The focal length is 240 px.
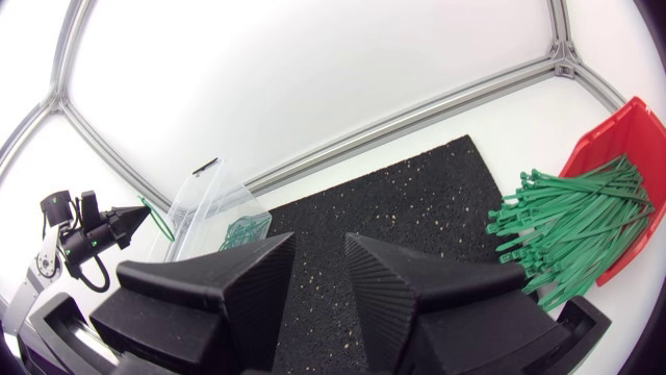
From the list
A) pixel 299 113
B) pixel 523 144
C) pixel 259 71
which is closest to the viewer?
pixel 523 144

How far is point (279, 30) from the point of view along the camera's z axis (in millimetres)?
375

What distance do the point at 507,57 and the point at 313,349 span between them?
662 millimetres

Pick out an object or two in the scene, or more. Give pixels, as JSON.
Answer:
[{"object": "red box", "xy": [636, 151]}]

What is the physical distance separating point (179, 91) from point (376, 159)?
48.1 cm

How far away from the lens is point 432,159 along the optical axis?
1.245 ft

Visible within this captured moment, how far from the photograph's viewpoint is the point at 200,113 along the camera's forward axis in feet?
1.672

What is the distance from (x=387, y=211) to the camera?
0.370 m

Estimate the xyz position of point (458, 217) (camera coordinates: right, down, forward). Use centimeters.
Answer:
(19.1, 5.9, 29.2)

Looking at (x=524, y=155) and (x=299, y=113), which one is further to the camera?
(x=299, y=113)

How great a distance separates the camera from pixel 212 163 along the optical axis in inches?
17.95

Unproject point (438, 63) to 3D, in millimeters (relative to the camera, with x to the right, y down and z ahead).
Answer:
(232, -227, 397)

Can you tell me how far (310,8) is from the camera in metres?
0.345

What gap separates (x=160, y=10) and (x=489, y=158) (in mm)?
694

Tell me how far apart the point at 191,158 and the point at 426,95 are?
0.643 m

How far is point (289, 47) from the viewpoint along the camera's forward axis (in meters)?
0.400

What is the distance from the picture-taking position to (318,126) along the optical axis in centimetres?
53.3

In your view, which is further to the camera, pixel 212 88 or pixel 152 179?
pixel 152 179
